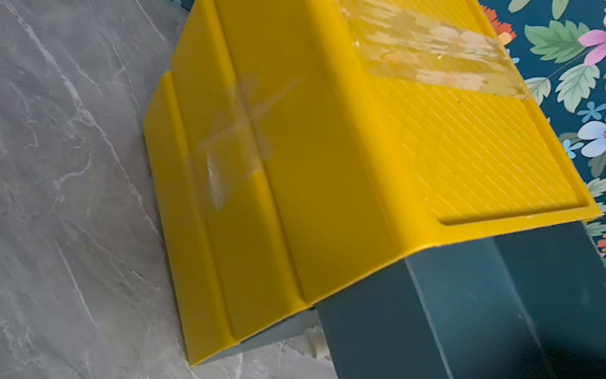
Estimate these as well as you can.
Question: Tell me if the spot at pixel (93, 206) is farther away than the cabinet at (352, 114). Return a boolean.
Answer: true

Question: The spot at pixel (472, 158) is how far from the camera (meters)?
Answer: 0.20 m

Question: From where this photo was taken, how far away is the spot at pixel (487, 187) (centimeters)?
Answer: 20 cm

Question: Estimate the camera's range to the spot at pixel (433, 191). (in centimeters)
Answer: 17 cm

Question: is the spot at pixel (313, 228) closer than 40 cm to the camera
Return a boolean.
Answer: true

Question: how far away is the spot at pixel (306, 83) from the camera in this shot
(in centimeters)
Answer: 19 cm

